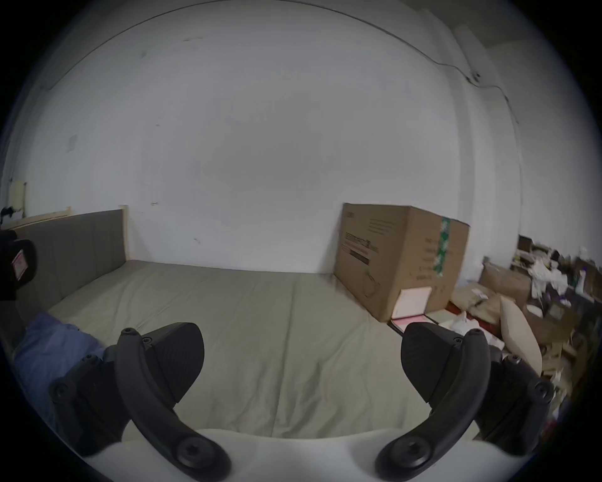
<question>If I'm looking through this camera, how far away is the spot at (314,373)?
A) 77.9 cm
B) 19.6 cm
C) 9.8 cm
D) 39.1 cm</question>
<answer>D</answer>
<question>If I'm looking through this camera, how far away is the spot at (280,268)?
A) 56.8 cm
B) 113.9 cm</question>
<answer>B</answer>
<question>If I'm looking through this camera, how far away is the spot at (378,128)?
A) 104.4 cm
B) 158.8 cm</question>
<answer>A</answer>
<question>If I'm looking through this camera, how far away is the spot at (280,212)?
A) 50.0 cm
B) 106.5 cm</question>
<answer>B</answer>
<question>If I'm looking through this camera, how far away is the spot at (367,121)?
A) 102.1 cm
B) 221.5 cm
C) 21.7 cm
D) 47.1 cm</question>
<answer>A</answer>
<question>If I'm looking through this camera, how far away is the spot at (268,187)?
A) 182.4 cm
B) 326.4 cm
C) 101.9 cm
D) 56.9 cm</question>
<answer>C</answer>
